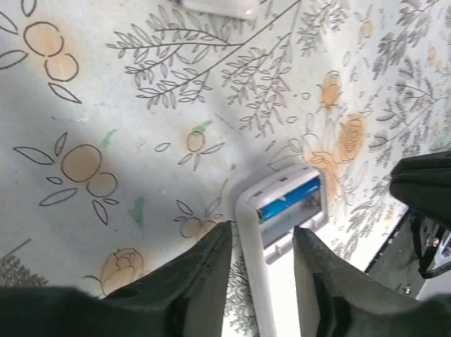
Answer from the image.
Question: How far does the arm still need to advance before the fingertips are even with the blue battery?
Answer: 3.1 centimeters

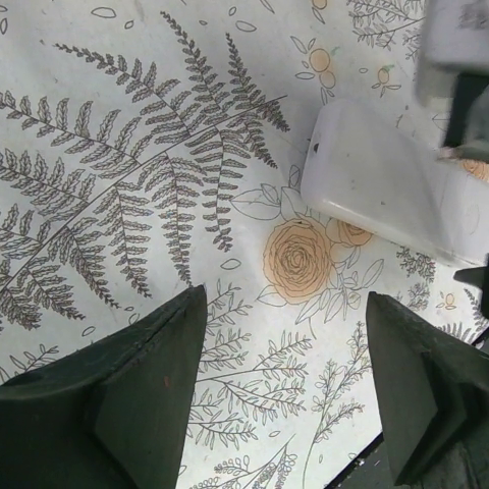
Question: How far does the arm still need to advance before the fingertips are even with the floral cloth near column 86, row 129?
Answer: 5.5 centimeters

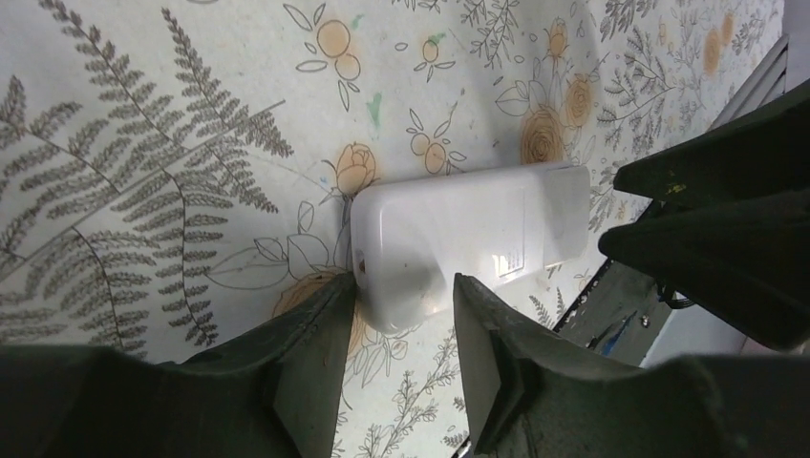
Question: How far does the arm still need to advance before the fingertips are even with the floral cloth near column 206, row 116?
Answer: 1.8 centimeters

